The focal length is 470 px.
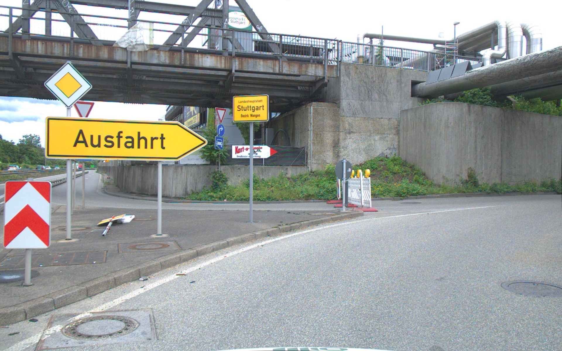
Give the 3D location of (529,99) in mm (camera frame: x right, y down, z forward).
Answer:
(13887, -3997, 26924)

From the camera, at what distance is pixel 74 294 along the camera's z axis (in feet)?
17.9

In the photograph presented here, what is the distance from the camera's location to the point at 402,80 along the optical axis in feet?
87.4

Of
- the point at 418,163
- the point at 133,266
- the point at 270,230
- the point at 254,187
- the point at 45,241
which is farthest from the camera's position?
the point at 418,163

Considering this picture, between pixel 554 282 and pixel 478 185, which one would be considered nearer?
pixel 554 282

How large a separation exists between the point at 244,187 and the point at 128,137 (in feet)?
43.6

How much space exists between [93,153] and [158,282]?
3619 mm

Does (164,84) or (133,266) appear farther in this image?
(164,84)

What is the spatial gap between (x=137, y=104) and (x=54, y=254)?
2655 cm

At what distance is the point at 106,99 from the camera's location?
97.3ft

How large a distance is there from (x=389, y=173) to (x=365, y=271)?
56.3 feet

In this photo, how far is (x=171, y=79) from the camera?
2743 centimetres

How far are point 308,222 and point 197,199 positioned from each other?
12.1 metres

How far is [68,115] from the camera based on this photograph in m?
9.16

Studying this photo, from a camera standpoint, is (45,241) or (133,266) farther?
(133,266)

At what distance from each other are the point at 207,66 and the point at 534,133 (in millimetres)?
17353

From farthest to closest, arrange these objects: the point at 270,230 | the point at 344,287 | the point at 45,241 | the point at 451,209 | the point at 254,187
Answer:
the point at 254,187
the point at 451,209
the point at 270,230
the point at 344,287
the point at 45,241

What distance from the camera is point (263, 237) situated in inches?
391

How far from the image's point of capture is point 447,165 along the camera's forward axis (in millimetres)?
23196

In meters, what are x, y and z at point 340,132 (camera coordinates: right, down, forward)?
(2.95, -2.05, 25.58)

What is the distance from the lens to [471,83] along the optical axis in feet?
76.0

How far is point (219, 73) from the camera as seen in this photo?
25.2 meters

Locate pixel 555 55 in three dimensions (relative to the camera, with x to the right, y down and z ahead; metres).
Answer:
(10.54, -4.37, 18.50)
